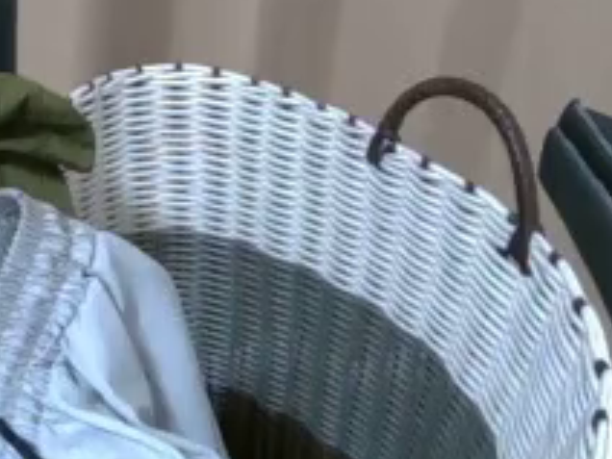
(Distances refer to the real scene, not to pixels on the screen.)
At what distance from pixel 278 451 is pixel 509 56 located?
43.6 cm

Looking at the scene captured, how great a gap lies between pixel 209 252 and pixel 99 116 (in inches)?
5.69

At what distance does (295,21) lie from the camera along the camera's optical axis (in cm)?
97.7

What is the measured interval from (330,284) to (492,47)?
14.07 inches

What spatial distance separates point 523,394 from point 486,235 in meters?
0.09

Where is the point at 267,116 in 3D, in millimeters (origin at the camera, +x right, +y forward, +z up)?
(-32, 708, 85)

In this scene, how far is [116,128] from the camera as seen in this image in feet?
2.44

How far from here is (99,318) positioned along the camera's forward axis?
41.7 centimetres

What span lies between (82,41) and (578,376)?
0.65m

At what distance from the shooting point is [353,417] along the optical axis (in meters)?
0.71

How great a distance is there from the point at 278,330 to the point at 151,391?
314 mm

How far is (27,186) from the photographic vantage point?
520mm

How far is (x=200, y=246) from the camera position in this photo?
779 millimetres

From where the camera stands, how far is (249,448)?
795 mm

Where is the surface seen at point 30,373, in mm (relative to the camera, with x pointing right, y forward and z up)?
(-124, 409, -65)

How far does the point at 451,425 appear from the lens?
62.9 cm

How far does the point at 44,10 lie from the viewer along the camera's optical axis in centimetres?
92.7

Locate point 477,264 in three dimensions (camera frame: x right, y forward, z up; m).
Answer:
(0.100, 0.594, -0.020)
